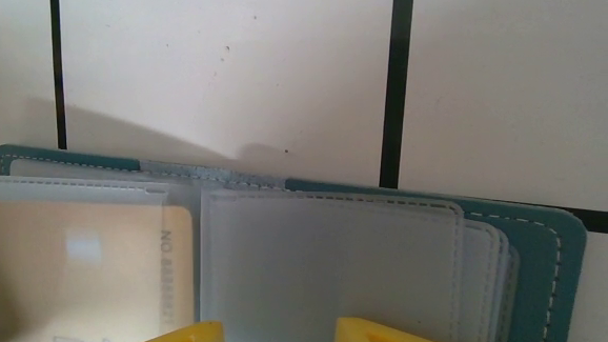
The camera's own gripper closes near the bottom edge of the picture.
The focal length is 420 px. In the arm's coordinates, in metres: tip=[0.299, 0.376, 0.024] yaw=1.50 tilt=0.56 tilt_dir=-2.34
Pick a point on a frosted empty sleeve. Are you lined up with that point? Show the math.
Frosted empty sleeve: pixel (328, 267)
Going straight down, the gripper lands at: (285, 336)
Error right in the image ≈ 0.010 m
Error up in the image ≈ 0.018 m
Image right, in the arm's axes = (cos(yaw), sin(yaw)) = (cos(1.50), sin(1.50)) = (0.071, 0.997)
Image up, in the arm's axes = (-sin(yaw), cos(yaw)) = (-0.997, 0.071)
Move = error right · image right + error up · image up = 0.010 · (0.071, 0.997) + 0.018 · (-0.997, 0.071) = (-0.017, 0.011) m
Target = tip + move = (0.299, 0.376) + (-0.017, 0.011) = (0.282, 0.387) m
Length of the move = √((-0.017)² + 0.011²) = 0.02025 m
Lined up (within 0.02 m)? 0.02025 ≥ 0.02, so no
